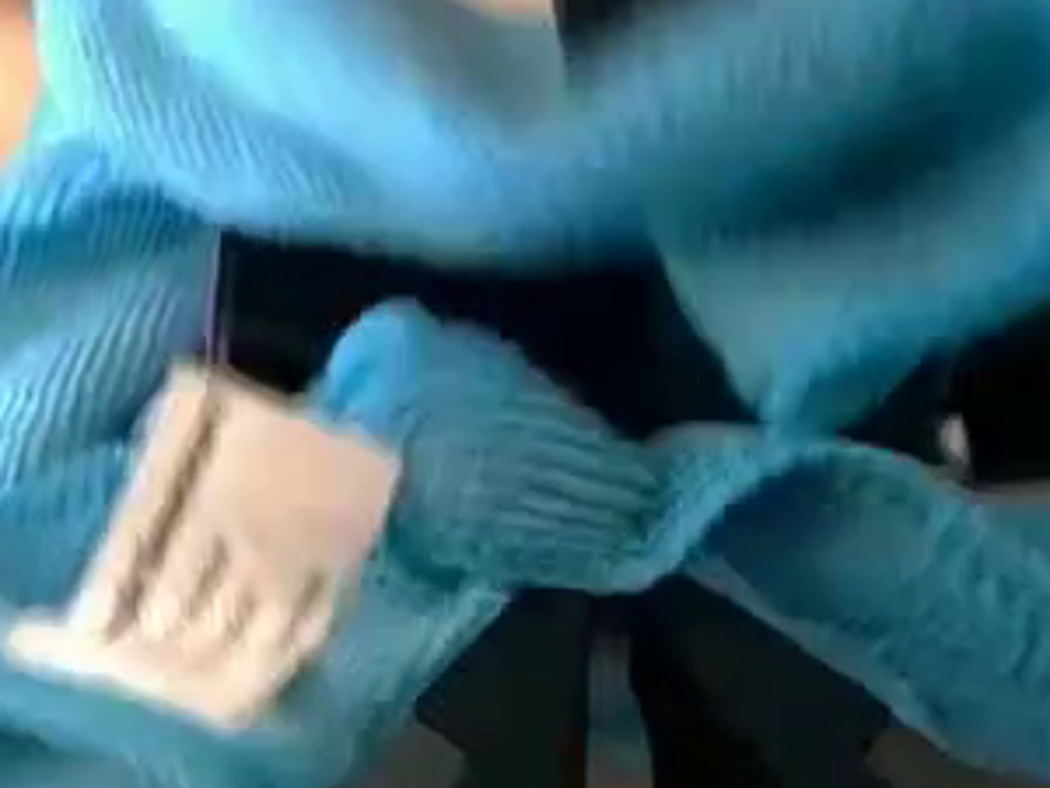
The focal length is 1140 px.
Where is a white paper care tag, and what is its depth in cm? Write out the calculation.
Pixel: (246, 523)
Opposite edges: (137, 693), (287, 404)
Apparent span = √((287 - 137)² + (693 - 404)²) = 326 px
Actual span ≈ 2.9 cm
Depth = focal length × actual span / apparent span = 1140 × 2.9 / 326 = 10.1 cm
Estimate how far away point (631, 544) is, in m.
0.106
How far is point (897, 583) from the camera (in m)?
0.104
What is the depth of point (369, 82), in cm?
10.6
